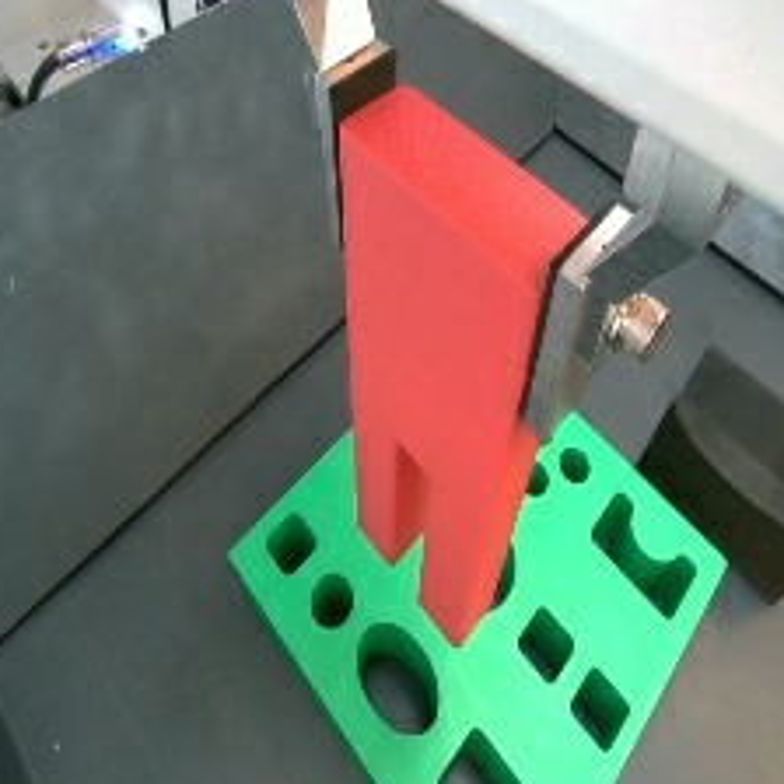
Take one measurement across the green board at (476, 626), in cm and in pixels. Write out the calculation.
Actual size ≈ 22.8 cm
Endpoints: (357, 750), (629, 468)
Size in the image = √((629 - 357)² + (750 - 468)²) = 392 px
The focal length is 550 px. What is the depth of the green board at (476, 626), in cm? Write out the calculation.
Depth = focal length · actual size / size in the image = 550 · 22.8 / 392 = 32.0 cm
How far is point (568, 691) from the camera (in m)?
0.32
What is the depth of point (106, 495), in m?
0.39
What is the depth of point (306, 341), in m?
0.47
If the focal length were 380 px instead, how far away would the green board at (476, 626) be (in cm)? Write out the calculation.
Depth = focal length · actual size / size in the image = 380 · 22.8 / 392 = 22.1 cm
